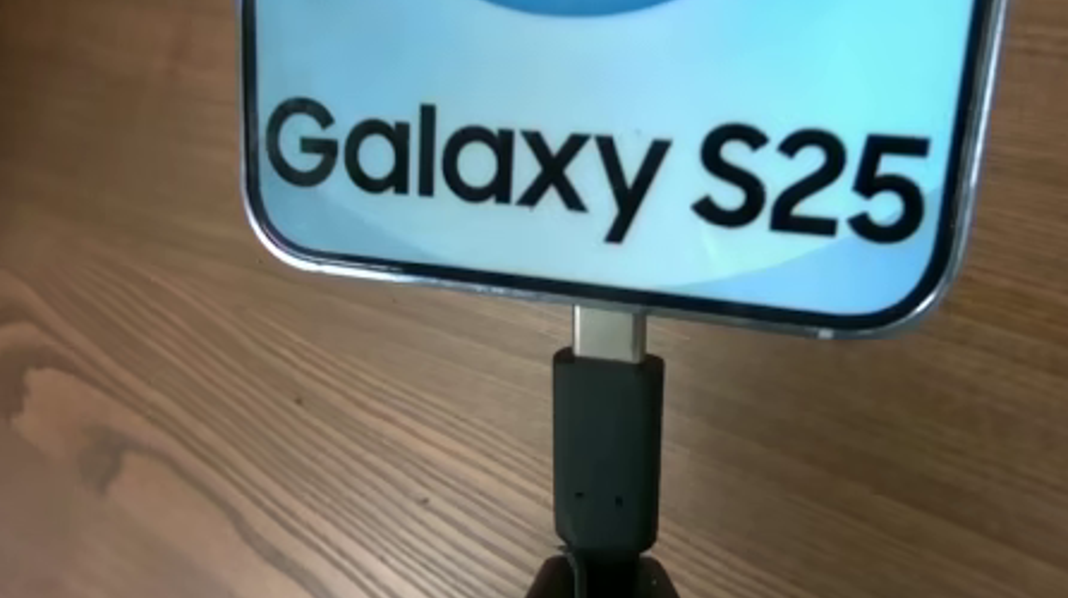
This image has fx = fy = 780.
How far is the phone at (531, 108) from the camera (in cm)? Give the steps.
True size ~ 7.2 cm
Endpoints: (245, 108), (987, 108)
Apparent size = 987 - 245 = 742 px
Distance from the camera = focal length * true size / apparent size = 780 * 7.2 / 742 = 7.6 cm
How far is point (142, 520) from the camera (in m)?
0.48
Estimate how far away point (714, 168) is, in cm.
7.1
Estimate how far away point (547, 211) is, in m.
0.08
